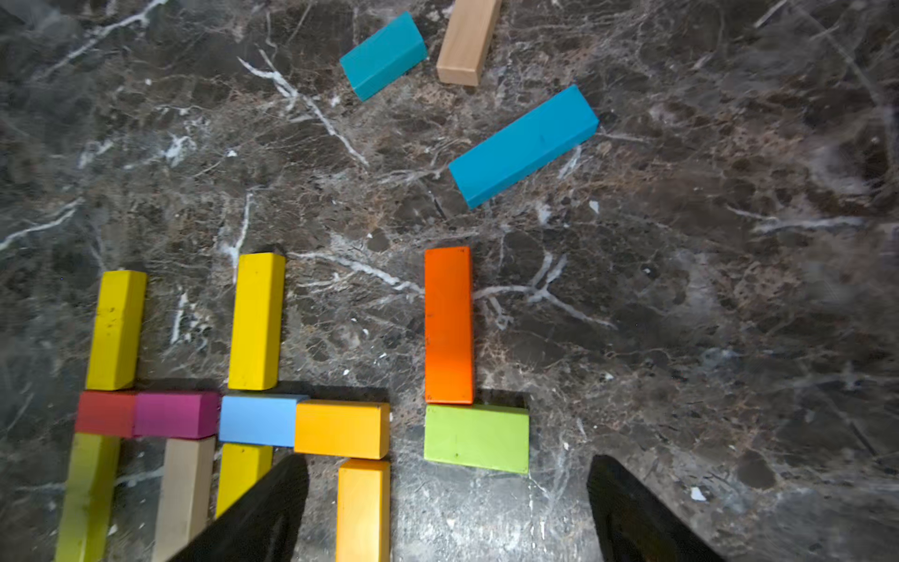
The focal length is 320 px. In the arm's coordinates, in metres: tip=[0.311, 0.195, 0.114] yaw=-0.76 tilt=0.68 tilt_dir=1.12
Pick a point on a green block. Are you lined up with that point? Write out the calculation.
Green block: at (477, 438)
Where the gripper would land if lowered straight down: (484, 412)
Error right in the picture: about -0.004 m
Error up in the picture: about -0.013 m
Picture right, in the arm's axes = (cos(yaw), sin(yaw)) = (cos(-0.76), sin(-0.76)) = (0.725, -0.689)
Picture up, in the arm's axes = (-sin(yaw), cos(yaw)) = (0.689, 0.725)
Move = error right * picture right + error up * picture up = -0.004 * (0.725, -0.689) + (-0.013) * (0.689, 0.725) = (-0.012, -0.007) m
Target = tip + move = (0.311, 0.195) + (-0.012, -0.007) = (0.299, 0.188) m
Distance to move = sqrt((-0.012)^2 + (-0.007)^2) = 0.014 m
Lined up (within 0.02 m)? 0.014 < 0.02, so yes
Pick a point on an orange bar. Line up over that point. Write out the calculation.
Orange bar: at (448, 325)
Where the gripper would land if lowered straight down: (484, 412)
Error right in the picture: about -0.021 m
Error up in the picture: about 0.046 m
Picture right, in the arm's axes = (cos(yaw), sin(yaw)) = (cos(-0.76), sin(-0.76)) = (0.725, -0.689)
Picture up, in the arm's axes = (-sin(yaw), cos(yaw)) = (0.689, 0.725)
Move = error right * picture right + error up * picture up = -0.021 * (0.725, -0.689) + 0.046 * (0.689, 0.725) = (0.016, 0.048) m
Target = tip + move = (0.311, 0.195) + (0.016, 0.048) = (0.327, 0.243) m
Distance to move = sqrt(0.016^2 + 0.048^2) = 0.051 m
Already lined up (within 0.02 m)? 0.051 >= 0.02, so no
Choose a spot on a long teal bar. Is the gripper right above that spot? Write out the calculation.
Long teal bar: at (523, 146)
Where the gripper would land if lowered straight down: (484, 412)
Error right in the picture: about 0.026 m
Error up in the picture: about 0.150 m
Picture right, in the arm's axes = (cos(yaw), sin(yaw)) = (cos(-0.76), sin(-0.76)) = (0.725, -0.689)
Picture up, in the arm's axes = (-sin(yaw), cos(yaw)) = (0.689, 0.725)
Move = error right * picture right + error up * picture up = 0.026 * (0.725, -0.689) + 0.150 * (0.689, 0.725) = (0.122, 0.091) m
Target = tip + move = (0.311, 0.195) + (0.122, 0.091) = (0.433, 0.286) m
Distance to move = sqrt(0.122^2 + 0.091^2) = 0.152 m
Lined up (within 0.02 m)? 0.152 >= 0.02, so no
